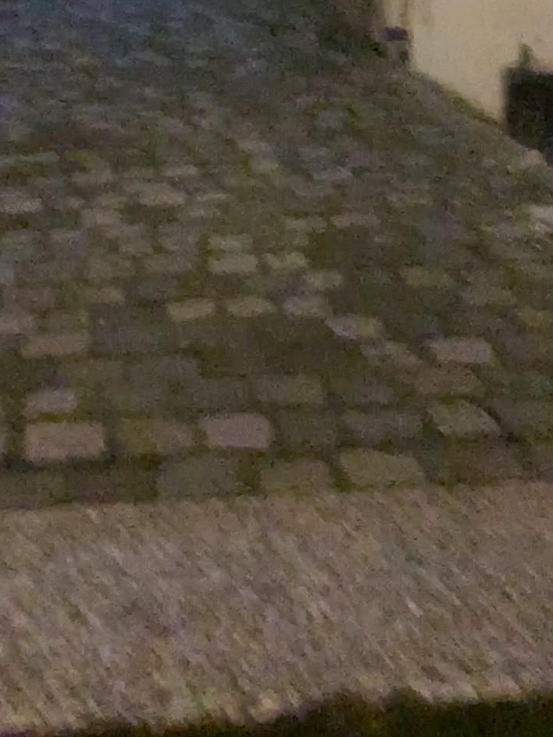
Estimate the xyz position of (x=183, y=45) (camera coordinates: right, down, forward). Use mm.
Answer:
(-324, -1136, 4253)

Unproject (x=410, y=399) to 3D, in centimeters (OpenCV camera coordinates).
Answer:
(17, 4, 155)

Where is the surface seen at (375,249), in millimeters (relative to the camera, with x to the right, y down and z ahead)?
(171, -207, 2126)

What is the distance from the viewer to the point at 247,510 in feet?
4.36

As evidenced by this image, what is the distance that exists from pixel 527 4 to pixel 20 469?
1.71 metres

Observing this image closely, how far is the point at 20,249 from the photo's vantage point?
216 centimetres

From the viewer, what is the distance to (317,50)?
13.6 ft

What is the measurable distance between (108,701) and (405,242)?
1287mm

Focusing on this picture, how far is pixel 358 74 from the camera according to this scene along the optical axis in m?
3.75

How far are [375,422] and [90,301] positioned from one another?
599 mm

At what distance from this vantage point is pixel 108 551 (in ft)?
4.11

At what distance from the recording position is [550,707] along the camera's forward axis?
1.02 meters

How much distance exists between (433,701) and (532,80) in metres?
1.86

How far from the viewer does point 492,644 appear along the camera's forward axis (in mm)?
1067

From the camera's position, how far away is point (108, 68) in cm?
385

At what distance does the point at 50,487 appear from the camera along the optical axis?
4.49ft
